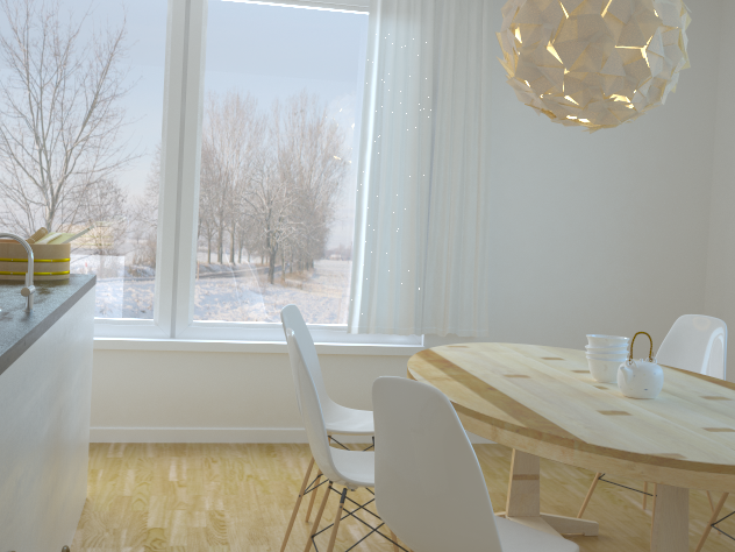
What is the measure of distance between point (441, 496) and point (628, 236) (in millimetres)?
3891

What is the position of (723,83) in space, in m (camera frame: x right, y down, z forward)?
(2.08, -1.12, 5.89)

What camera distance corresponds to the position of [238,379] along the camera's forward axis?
558 cm

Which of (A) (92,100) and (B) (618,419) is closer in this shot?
(B) (618,419)

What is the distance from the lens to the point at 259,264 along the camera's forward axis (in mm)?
5654

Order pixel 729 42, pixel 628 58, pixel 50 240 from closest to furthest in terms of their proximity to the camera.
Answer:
pixel 628 58 → pixel 50 240 → pixel 729 42

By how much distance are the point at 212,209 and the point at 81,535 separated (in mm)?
2107

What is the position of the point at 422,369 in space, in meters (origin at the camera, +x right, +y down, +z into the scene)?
(0.20, 0.33, 3.66)

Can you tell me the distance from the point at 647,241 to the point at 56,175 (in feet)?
10.9

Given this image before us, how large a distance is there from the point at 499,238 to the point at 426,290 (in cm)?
54

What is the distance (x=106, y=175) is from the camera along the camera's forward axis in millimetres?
5478

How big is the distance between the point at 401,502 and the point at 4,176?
3669 millimetres

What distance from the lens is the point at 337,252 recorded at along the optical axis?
5.72 m

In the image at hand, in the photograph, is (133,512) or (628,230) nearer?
(133,512)

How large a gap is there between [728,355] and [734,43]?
178 cm

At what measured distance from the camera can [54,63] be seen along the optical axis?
5.39 meters

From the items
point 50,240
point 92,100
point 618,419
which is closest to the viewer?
point 618,419

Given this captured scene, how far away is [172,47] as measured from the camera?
546 centimetres

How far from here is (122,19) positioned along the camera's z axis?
5436 millimetres

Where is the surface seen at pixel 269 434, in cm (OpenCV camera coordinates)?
(-53, 86, 563)

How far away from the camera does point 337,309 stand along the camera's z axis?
574cm

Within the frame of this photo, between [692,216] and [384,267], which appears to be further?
[692,216]

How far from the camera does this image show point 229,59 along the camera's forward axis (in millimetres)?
5547
